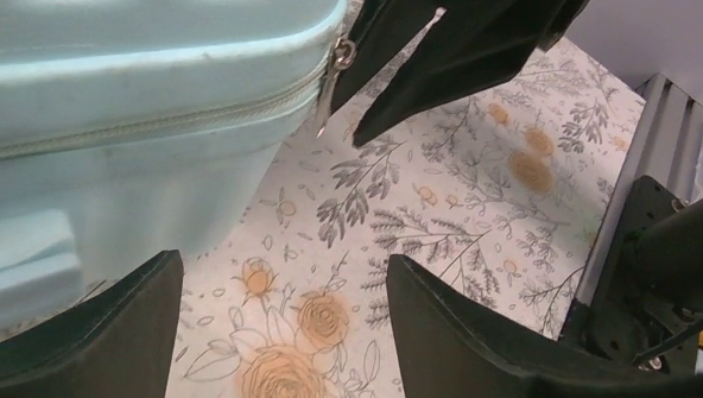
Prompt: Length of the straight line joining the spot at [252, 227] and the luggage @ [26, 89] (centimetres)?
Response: 17.8 cm

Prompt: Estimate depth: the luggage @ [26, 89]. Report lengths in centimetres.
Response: 8.8 cm

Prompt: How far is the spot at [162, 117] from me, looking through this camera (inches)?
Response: 4.5 in

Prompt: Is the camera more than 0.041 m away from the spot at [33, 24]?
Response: Yes

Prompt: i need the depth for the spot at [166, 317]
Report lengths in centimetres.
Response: 12.5 cm

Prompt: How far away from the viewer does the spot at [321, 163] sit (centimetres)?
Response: 30.8 cm

